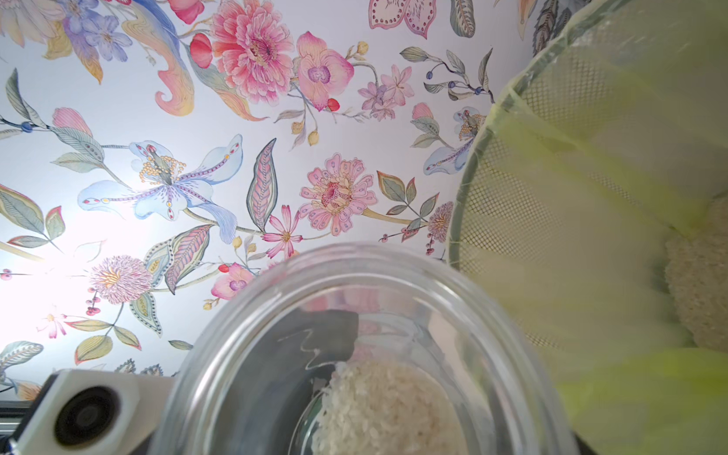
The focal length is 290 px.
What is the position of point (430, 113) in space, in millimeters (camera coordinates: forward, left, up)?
(542, -121, 195)

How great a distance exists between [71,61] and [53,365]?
528mm

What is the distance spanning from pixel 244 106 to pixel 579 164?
0.45m

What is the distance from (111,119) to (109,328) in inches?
14.62

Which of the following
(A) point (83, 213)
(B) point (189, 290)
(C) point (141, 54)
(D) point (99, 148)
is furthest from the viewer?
(B) point (189, 290)

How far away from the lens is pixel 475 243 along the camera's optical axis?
242 millimetres

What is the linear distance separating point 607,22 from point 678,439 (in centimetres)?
19.6

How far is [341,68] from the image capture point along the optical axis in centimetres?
48.1

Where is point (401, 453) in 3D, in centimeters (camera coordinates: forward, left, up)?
(6.4, -0.8, -4.6)

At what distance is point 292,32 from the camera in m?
0.45

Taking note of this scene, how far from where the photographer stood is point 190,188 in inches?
19.56

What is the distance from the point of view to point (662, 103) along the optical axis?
194mm

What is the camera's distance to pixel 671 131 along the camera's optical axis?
210mm

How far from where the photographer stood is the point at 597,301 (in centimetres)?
25.6

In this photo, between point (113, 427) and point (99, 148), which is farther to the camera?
point (99, 148)

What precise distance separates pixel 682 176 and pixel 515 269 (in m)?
0.15

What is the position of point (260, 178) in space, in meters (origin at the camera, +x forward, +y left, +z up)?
(0.519, 0.185, 0.082)

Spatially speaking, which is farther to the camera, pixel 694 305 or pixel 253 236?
pixel 253 236

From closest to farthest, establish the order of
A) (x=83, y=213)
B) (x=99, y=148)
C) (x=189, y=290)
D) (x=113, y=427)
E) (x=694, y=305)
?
1. (x=113, y=427)
2. (x=694, y=305)
3. (x=99, y=148)
4. (x=83, y=213)
5. (x=189, y=290)

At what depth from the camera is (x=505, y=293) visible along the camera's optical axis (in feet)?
0.75

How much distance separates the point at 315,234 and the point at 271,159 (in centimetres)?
15.9

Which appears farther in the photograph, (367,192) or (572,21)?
(367,192)

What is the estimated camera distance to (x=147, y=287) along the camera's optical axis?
545mm
